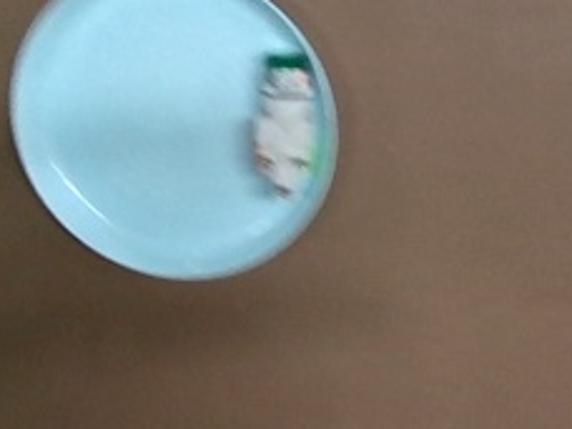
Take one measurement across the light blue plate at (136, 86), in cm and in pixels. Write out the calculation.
True size: about 18.8 cm
Edge pixels: (13, 120), (334, 120)
Size in the image = 334 - 13 = 321 px
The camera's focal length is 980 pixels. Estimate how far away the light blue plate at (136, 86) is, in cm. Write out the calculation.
Depth = focal length * true size / size in the image = 980 * 18.8 / 321 = 57.4 cm
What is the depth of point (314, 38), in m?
0.56
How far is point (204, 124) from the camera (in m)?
0.58
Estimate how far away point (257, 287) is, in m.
0.61
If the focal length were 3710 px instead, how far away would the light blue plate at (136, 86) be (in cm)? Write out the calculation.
Depth = focal length * true size / size in the image = 3710 * 18.8 / 321 = 217.3 cm
